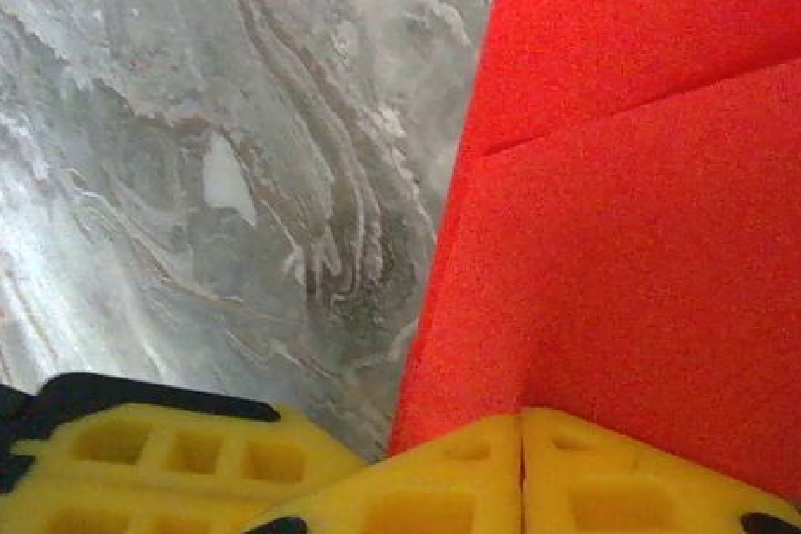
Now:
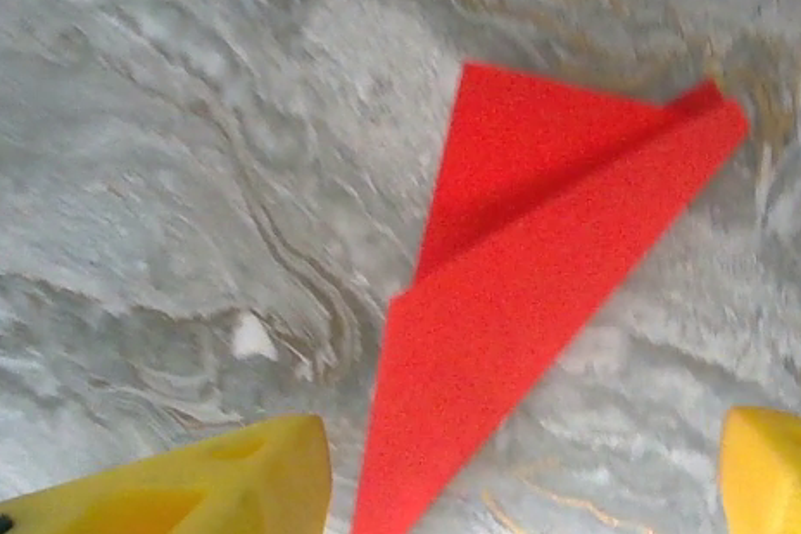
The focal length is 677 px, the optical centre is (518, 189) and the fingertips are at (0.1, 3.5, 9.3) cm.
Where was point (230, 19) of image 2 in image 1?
out of view
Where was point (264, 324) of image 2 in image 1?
[239, 158]
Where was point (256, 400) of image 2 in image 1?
[233, 280]
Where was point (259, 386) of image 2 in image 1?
[236, 260]
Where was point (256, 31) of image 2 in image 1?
out of view
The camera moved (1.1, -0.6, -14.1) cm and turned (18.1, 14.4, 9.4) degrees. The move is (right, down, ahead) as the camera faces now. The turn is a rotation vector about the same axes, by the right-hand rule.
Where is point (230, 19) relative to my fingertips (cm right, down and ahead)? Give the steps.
In image 1: out of view, so can't triangulate
Estimated depth ≈ 25.5 cm
Right of the camera = (x - centre x) × depth / focal length = (230 - 518) × 25.5 / 677 = -10.8 cm
Down from the camera = (y - centre y) × depth / focal length = (19 - 189) × 25.5 / 677 = -6.4 cm
From the fingertips = (right, down, depth) - fingertips = (-10.8, -6.4, 25.5) - (0.1, 3.5, 9.3) = (-10.9, -9.9, 16.2) cm
Would the fingertips close on that exact spot? no
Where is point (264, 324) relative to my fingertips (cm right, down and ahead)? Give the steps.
In image 1: (239, 158)
Lens distortion: small
Without the rotation = (239, 158) rotated by (-18.1, -14.4, -9.4) degrees = (7, 463)
Disparity in x = 7 - 264 = -257 px
Pixels from centre = 7 - 518 = -511 px
Depth = (focal length × move right - pixels from centre × move ahead) / disparity = (677 × 1.1 - (-511) × (-14.1)) / (-257) = (744.7 - 7205.1) / (-257) = -6460.4 / (-257) = 25.1 cm
Right of the camera = (x - centre x) × depth / focal length = (264 - 518) × 25.1 / 677 = -9.4 cm
Down from the camera = (y - centre y) × depth / focal length = (324 - 189) × 25.1 / 677 = 5.0 cm
From the fingertips = (right, down, depth) - fingertips = (-9.4, 5.0, 25.1) - (0.1, 3.5, 9.3) = (-9.5, 1.5, 15.8) cm
Would the fingertips close on that exact spot? no
